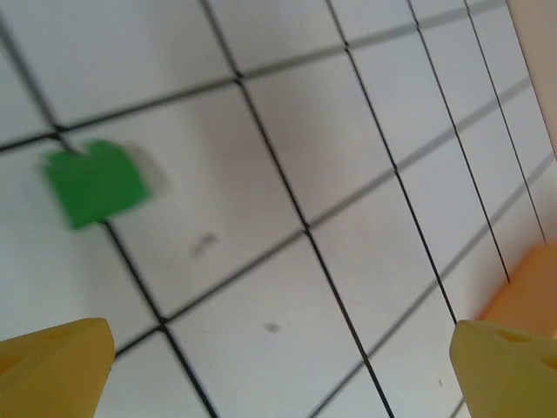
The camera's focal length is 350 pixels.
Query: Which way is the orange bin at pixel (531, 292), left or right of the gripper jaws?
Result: Right
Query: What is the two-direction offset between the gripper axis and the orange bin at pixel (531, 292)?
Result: Right by 0.22 m, down by 0.13 m
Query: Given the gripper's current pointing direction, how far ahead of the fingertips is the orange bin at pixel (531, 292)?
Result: Roughly 0.17 m
